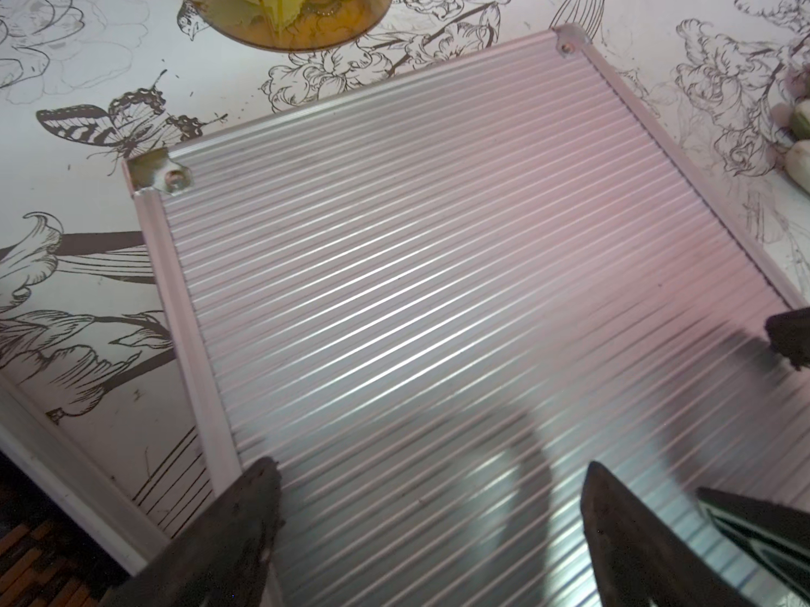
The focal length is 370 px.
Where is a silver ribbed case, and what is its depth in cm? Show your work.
Position in the image: (472, 295)
Endpoints: (205, 455), (784, 276)
Span in the image = √((784 − 205)² + (455 − 276)²) = 606 px
Actual span ≈ 21.1 cm
Distance from the camera = focal length × actual span / span in the image = 370 × 21.1 / 606 = 12.9 cm
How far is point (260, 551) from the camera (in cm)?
7.8
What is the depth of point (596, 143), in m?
0.159
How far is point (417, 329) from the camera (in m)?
0.122
